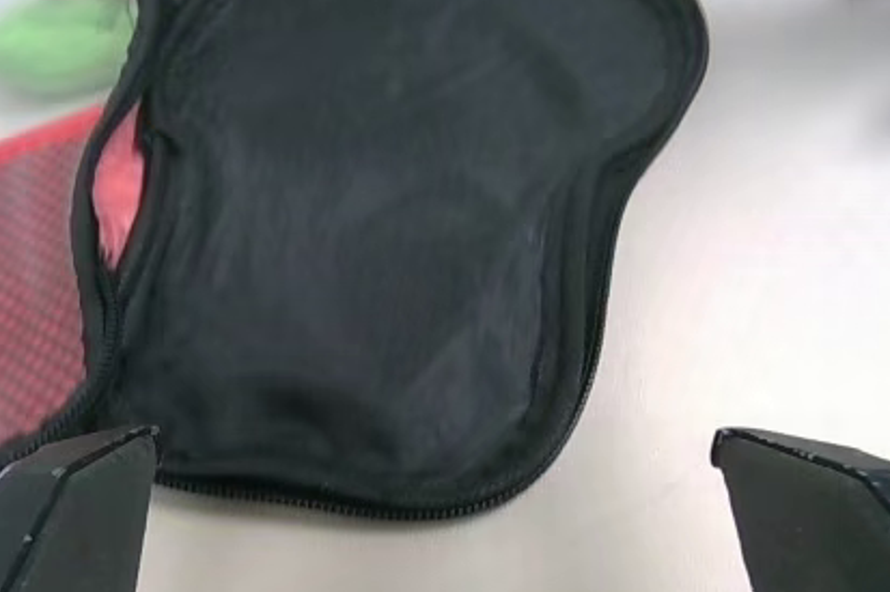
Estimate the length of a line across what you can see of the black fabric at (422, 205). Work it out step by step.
True span ≈ 12.8 cm
Opposite edges: (156, 166), (617, 234)
Span in the image = √((617 - 156)² + (234 - 166)²) = 466 px
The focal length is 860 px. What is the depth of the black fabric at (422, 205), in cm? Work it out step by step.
Distance from the camera = focal length · true span / span in the image = 860 · 12.8 / 466 = 23.6 cm
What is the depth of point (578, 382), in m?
0.196
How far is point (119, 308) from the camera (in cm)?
21.1
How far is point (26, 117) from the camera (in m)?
0.291
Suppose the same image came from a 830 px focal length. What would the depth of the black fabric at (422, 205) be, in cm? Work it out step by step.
Distance from the camera = focal length · true span / span in the image = 830 · 12.8 / 466 = 22.8 cm
